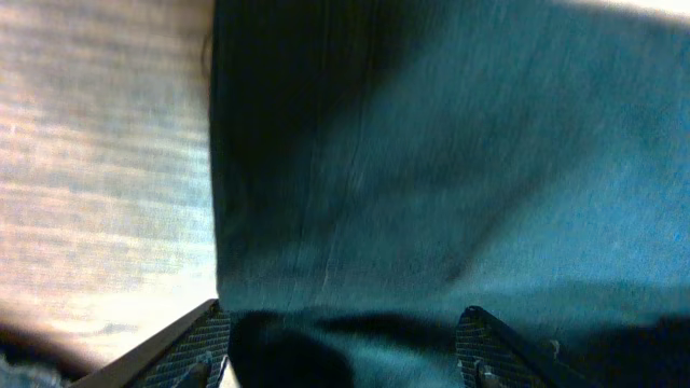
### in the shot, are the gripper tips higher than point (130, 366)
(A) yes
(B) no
(A) yes

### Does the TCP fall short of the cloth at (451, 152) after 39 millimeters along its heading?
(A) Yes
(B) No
(B) No

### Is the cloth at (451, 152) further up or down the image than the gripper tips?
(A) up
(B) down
(A) up

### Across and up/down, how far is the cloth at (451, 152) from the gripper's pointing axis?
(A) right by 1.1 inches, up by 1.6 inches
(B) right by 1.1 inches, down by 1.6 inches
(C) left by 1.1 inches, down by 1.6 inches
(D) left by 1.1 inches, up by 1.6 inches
(A) right by 1.1 inches, up by 1.6 inches

